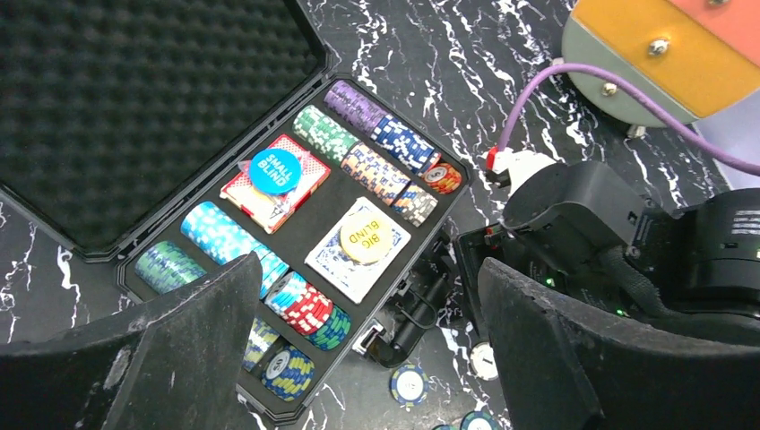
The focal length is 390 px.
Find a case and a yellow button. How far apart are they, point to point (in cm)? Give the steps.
Case: at (157, 89), depth ≈ 36.4 cm
Yellow button: at (365, 230), depth ≈ 37.2 cm
Gap in the image plane ≈ 23.8 cm
Depth gap = 37.2 - 36.4 = 0.8 cm
Total distance = √(gap in the image plane² + depth gap²) = √(23.8² + 0.8²) = 23.8 cm
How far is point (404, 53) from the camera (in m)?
0.56
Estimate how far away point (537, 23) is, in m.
0.65
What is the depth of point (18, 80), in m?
0.30
